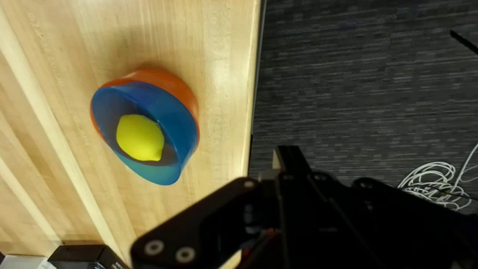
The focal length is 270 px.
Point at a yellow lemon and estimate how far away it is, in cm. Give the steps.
Location: (139, 137)
Edges: (116, 132), (164, 143)
Span in pixels = sqrt((164 - 116)^2 + (143 - 132)^2) = 49 px
Physical span: about 5.2 cm
Depth = focal length * physical span / span in pixels = 270 * 5.2 / 49 = 28.7 cm
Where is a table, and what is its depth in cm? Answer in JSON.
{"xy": [220, 112], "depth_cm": 32.4}
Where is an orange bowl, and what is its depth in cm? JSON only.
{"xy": [165, 79], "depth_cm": 27.9}
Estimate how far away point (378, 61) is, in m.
1.296
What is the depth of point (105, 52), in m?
0.297
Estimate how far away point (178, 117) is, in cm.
25.5
